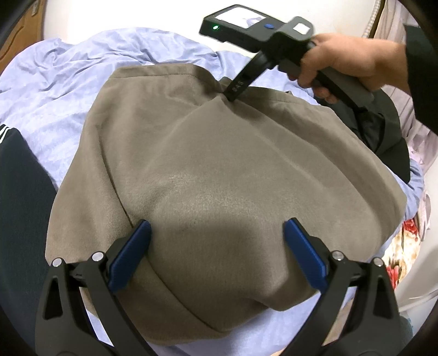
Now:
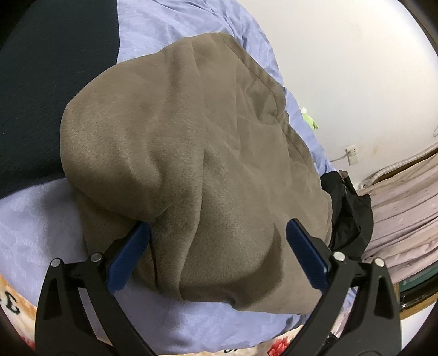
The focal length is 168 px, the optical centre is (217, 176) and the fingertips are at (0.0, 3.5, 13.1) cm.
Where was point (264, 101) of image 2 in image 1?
[190, 86]
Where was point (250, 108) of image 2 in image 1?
[184, 104]
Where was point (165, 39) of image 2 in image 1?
[78, 129]
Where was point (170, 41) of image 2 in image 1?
[81, 126]
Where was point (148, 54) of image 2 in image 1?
[74, 156]
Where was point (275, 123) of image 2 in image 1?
[214, 97]
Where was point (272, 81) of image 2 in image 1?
[182, 66]
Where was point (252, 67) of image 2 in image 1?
[158, 72]
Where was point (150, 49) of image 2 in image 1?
[73, 150]
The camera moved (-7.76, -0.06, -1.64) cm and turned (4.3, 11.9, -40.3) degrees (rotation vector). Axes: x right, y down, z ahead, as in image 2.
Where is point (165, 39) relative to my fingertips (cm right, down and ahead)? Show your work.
Match in image 1: (78, 129)
Lens distortion: too large to triangulate
Depth by eye ~ 17.2 cm
Right of the camera ~ -7.5 cm
Down from the camera ~ -19.7 cm
Offset = (right, down, depth) - fingertips = (-7.5, -19.7, 17.2) - (0.0, 3.5, 13.1) = (-7.5, -23.2, 4.1) cm
Would closing now pinch that exact spot? no
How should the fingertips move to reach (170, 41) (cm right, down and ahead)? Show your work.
Match in image 1: (81, 126)
Lens distortion: too large to triangulate
Depth by eye ~ 17.7 cm
Right of the camera ~ -6.8 cm
Down from the camera ~ -19.5 cm
Offset = (right, down, depth) - fingertips = (-6.8, -19.5, 17.7) - (0.0, 3.5, 13.1) = (-6.8, -23.0, 4.6) cm
Would closing now pinch that exact spot? no
